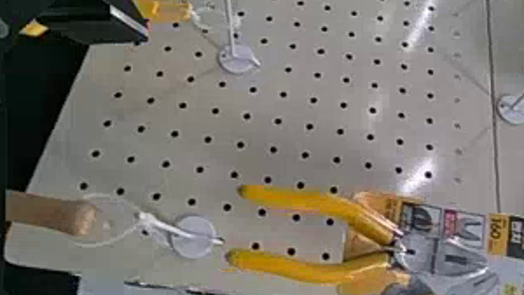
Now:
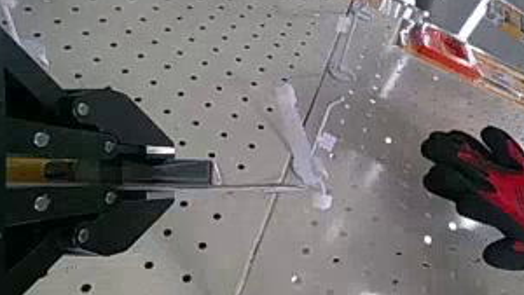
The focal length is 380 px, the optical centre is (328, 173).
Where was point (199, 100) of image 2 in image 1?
[394, 63]
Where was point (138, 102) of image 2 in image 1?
[348, 82]
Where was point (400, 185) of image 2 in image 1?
out of view
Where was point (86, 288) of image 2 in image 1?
hidden
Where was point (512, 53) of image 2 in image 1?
out of view
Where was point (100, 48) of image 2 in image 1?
[288, 31]
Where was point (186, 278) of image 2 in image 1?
hidden
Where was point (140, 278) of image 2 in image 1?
hidden
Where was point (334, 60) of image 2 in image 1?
out of view
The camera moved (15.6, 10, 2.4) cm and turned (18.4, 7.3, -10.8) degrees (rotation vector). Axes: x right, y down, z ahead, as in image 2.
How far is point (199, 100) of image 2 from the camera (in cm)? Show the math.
Same point in image 1: (394, 63)
Lens distortion: small
With the camera's turn undone = (394, 63) rotated by (-18.4, -7.3, 10.8) degrees = (351, 197)
Parallax in x = 351 - 199 = 152 px
Pixels from centre = 351 - 328 = 23 px
Depth = (focal length * move right - pixels from centre * move ahead) / parallax = (380 * 15.6 - 23 * 2.4) / 152 = (5928 - 55.2) / 152 = 5872.8 / 152 = 38.6 cm
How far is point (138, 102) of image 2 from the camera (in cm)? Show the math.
Same point in image 1: (348, 82)
Lens distortion: small
With the camera's turn undone = (348, 82) rotated by (-18.4, -7.3, 10.8) degrees = (304, 206)
Parallax in x = 304 - 138 = 166 px
Pixels from centre = 304 - 328 = -24 px
Depth = (focal length * move right - pixels from centre * move ahead) / parallax = (380 * 15.6 - (-24) * 2.4) / 166 = (5928 - (-57.6)) / 166 = 5985.6 / 166 = 36.1 cm
